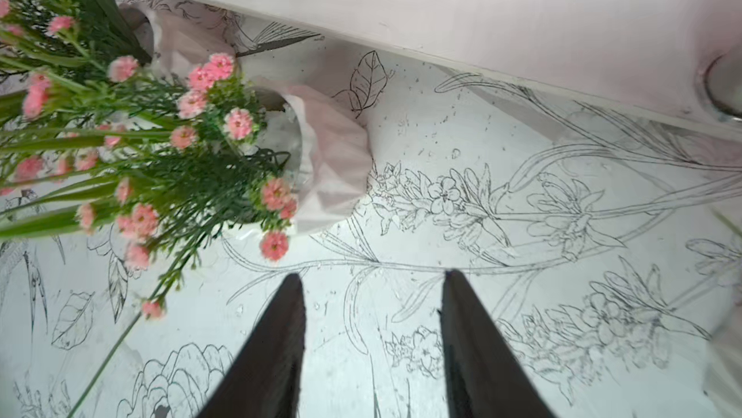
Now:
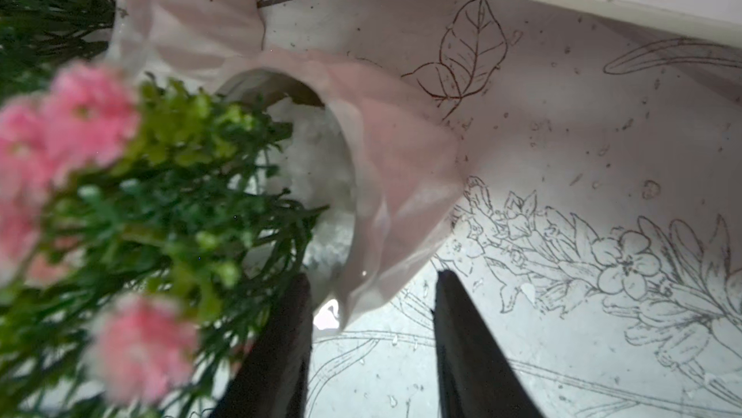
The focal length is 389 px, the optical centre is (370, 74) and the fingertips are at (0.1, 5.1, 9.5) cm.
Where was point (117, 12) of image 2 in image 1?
[154, 54]
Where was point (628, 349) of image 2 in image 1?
[445, 243]
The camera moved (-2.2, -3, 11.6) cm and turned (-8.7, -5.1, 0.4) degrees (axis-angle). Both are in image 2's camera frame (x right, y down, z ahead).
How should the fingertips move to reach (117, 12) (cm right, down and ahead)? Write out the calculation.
Same point in image 1: (154, 54)
Lens distortion: small
Corrected for the turn = (154, 54) rotated by (8.7, 5.1, -0.4) degrees = (193, -3)
Disparity in x = 193 - 117 = 76 px
Pixels from centre = 193 - 370 = -177 px
Depth = (focal length * move right - pixels from centre * move ahead) / disparity = (389 * (-2.2) - (-177) * 11.6) / 76 = (-855.8 - (-2053.2)) / 76 = 1197.4 / 76 = 15.8 cm
Right of the camera ~ -10.3 cm
Down from the camera ~ -2.3 cm
From the fingertips = (right, down, depth) - fingertips = (-10.3, -2.3, 15.8) - (0.1, 5.1, 9.5) = (-10.4, -7.4, 6.3) cm
Between the fingers? no
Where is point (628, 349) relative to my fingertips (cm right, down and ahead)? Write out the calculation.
Same point in image 1: (445, 243)
Lens distortion: small
Corrected for the turn = (445, 243) rotated by (8.7, 5.1, -0.4) degrees = (478, 179)
Disparity in y = 179 - 349 = -170 px
Pixels from centre = 179 - 74 = 105 px
Depth = (focal length * move down - pixels from centre * move ahead) / disparity = (389 * (-3) - 105 * 11.6) / (-170) = (-1167 - 1218) / (-170) = -2385 / (-170) = 14.0 cm
Right of the camera ~ 9.3 cm
Down from the camera ~ 9.2 cm
From the fingertips = (right, down, depth) - fingertips = (9.3, 9.2, 14.0) - (0.1, 5.1, 9.5) = (9.2, 4.1, 4.5) cm
Between the fingers? no
